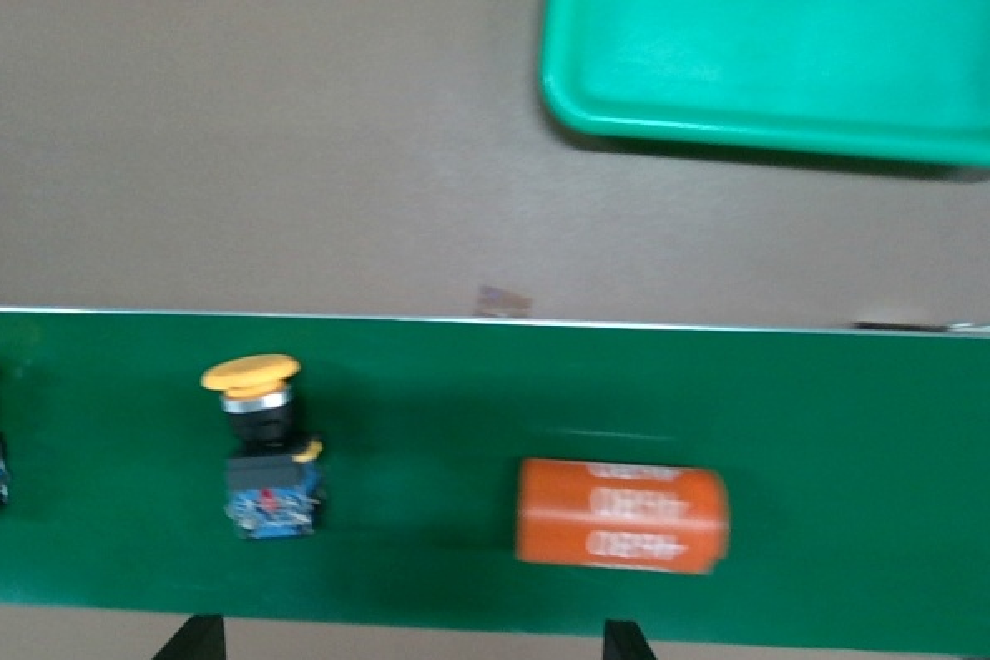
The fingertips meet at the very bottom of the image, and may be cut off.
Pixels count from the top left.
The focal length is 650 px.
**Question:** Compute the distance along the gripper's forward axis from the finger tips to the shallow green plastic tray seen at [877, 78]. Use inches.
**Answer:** Roughly 7.0 inches ahead of the tips.

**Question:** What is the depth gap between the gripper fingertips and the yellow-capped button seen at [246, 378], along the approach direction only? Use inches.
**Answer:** 4.6 inches.

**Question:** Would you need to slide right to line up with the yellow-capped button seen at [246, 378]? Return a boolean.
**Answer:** false

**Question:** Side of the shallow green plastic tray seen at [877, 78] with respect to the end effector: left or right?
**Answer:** My answer: right.

